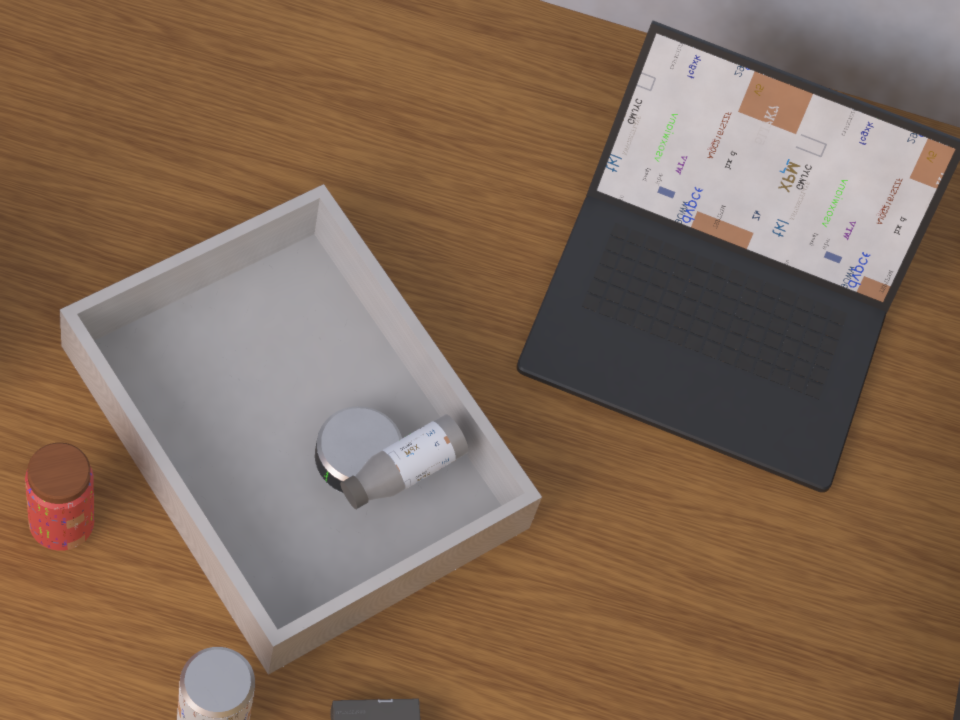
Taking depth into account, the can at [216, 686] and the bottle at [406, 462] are 0.3 m apart.
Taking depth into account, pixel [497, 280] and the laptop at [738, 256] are 0.3 m apart.
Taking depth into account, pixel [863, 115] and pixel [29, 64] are 0.9 m apart.
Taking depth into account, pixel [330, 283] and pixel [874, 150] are 0.6 m apart.
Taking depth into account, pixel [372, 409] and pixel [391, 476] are 0.1 m apart.
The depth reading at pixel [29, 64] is 2.4 m.
